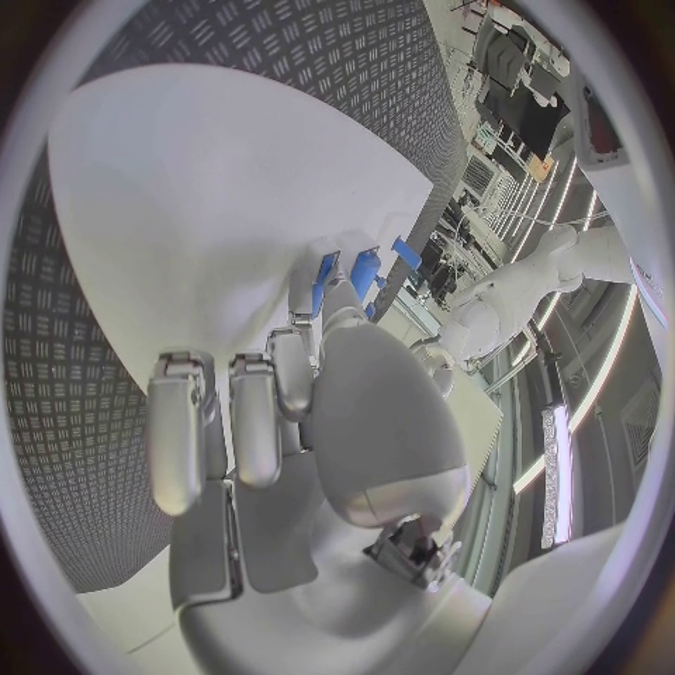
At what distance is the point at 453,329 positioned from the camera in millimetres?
312

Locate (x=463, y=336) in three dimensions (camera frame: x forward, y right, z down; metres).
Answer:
(0.298, 0.242, 0.000)

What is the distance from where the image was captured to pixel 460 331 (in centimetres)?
30.1

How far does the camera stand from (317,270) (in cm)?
12.3

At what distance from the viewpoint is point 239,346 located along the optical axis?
12.2 centimetres

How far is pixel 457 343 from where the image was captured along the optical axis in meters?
0.307

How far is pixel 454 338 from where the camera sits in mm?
310

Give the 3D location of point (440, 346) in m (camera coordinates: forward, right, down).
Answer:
(0.334, 0.214, 0.015)

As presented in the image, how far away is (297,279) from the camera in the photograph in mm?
127

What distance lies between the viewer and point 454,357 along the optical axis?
316mm

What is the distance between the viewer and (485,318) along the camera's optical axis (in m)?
0.274
